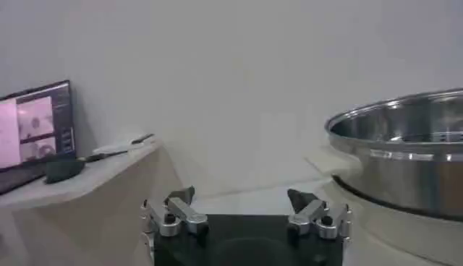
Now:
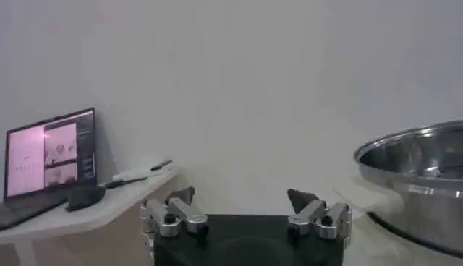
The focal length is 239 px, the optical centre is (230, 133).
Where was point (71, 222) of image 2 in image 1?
[49, 194]
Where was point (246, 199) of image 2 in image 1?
[227, 171]
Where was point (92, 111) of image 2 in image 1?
[67, 84]
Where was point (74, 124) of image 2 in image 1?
[48, 97]
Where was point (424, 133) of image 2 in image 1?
[391, 105]
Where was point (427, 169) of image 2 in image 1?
[392, 139]
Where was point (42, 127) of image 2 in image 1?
[14, 100]
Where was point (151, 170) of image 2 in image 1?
[132, 143]
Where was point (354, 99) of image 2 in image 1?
[332, 73]
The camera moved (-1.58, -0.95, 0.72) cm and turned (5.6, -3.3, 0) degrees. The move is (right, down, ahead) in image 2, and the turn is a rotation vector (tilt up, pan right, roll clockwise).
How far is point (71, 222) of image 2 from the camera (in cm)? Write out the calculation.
In image 1: (49, 194)
Lens distortion: small
Corrected for the turn = (49, 194) rotated by (-5.6, 3.3, 0) degrees = (65, 217)
Disparity in x = 65 - 71 = -6 px, too small to triangulate
Depth by eye ≈ 42.7 cm
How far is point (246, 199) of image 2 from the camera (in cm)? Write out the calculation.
In image 1: (227, 171)
Lens distortion: small
Corrected for the turn = (227, 171) rotated by (-5.6, 3.3, 0) degrees = (241, 195)
Disparity in x = 241 - 246 = -5 px, too small to triangulate
Depth by eye ≈ 70.8 cm
